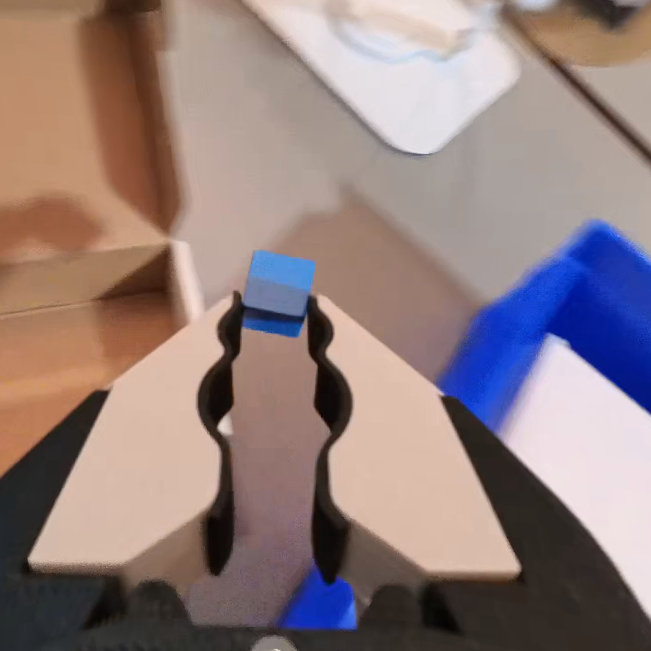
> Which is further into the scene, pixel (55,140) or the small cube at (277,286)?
Pixel (55,140)
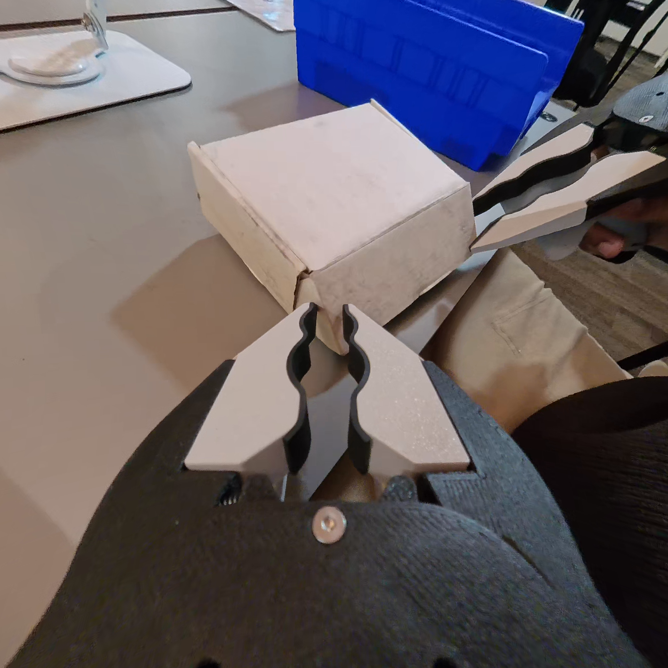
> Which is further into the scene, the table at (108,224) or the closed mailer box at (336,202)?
The table
